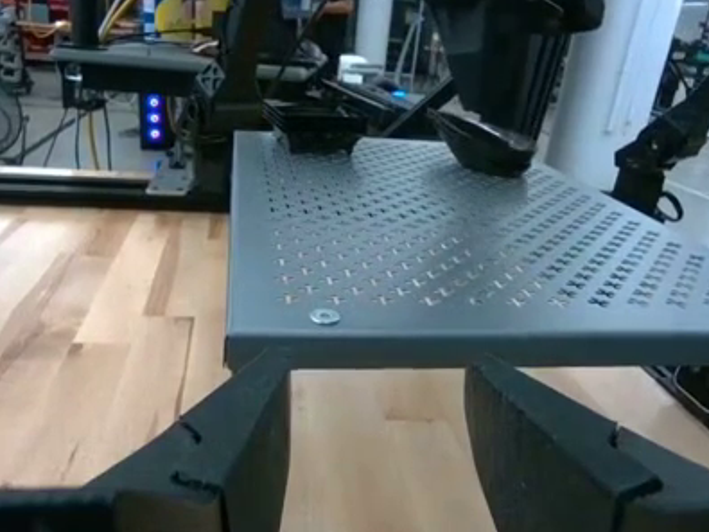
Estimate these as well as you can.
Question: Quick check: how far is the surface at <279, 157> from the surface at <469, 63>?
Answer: 14.4 cm.

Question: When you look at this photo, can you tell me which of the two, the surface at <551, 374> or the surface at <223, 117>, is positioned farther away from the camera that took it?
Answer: The surface at <223, 117>.

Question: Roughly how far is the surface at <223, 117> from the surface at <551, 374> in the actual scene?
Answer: 47.4 cm.

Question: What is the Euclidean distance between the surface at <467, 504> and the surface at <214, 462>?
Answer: 33.2 cm.

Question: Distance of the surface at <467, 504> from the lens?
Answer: 35.9 cm.

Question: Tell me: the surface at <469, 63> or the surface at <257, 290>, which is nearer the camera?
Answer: The surface at <257, 290>.

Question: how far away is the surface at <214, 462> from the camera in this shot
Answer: 6.4 cm.

